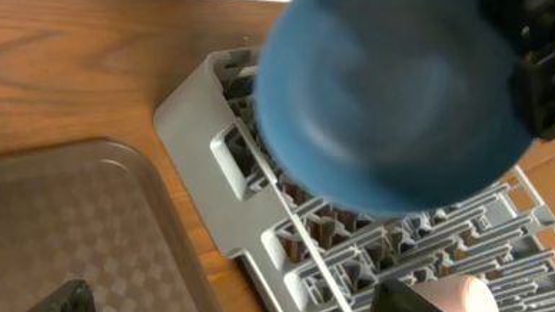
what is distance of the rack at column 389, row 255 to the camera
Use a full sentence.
The rack at column 389, row 255 sits 59.0 centimeters from the camera.
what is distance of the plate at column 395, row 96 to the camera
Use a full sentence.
The plate at column 395, row 96 sits 35.9 centimeters from the camera.
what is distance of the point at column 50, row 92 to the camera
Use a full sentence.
The point at column 50, row 92 sits 41.5 centimeters from the camera.
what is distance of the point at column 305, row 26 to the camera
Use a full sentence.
The point at column 305, row 26 sits 33.4 centimeters from the camera.
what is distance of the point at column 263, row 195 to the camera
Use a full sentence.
The point at column 263, row 195 sits 40.0 centimeters from the camera.
